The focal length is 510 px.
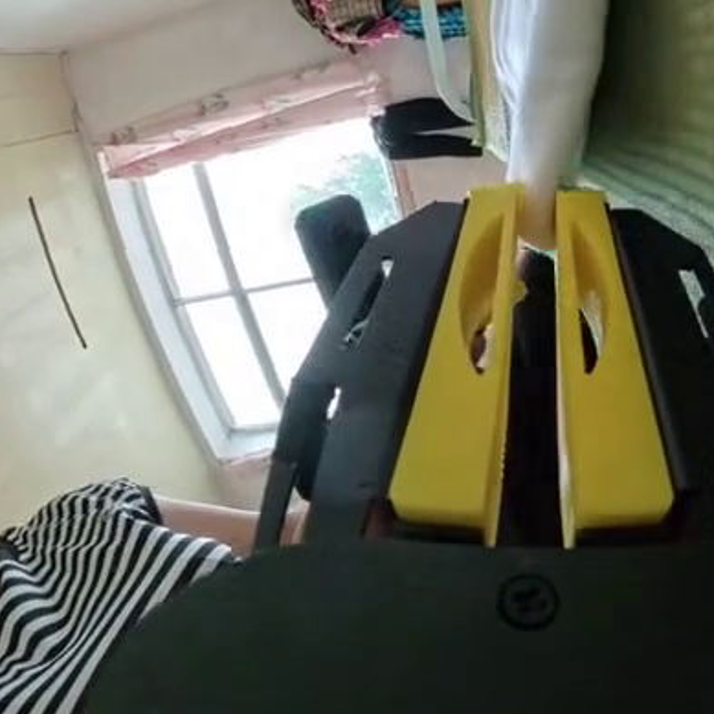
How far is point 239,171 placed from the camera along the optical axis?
344.1 cm

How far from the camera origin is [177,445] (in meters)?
4.203

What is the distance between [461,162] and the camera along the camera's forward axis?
115.35 inches

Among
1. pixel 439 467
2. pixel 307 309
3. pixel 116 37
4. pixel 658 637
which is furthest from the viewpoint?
pixel 307 309

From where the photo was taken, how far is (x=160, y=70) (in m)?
2.997

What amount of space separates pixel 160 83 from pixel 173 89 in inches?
4.13

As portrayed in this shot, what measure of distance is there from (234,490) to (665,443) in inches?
193.34

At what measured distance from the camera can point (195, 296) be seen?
408.0 centimetres

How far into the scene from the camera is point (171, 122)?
3.123 m

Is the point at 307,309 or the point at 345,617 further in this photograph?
the point at 307,309

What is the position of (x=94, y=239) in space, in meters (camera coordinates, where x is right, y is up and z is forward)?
(-1.919, 0.704, 3.535)

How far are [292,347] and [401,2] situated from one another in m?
2.722

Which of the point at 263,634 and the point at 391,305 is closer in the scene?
the point at 263,634

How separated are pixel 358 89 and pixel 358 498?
10.161 ft

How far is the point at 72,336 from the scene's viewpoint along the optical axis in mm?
3301

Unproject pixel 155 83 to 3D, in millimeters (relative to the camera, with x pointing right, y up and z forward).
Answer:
(-1442, 1650, 3052)

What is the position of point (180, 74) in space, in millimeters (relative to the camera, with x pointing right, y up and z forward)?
(-1247, 1688, 2988)

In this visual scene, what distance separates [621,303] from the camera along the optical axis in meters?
0.079

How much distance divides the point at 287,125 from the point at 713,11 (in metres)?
3.162

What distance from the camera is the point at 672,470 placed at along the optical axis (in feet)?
0.201

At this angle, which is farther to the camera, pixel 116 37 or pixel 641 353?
pixel 116 37

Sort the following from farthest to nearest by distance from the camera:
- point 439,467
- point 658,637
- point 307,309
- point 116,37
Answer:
point 307,309, point 116,37, point 439,467, point 658,637

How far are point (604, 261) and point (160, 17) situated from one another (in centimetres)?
365.1
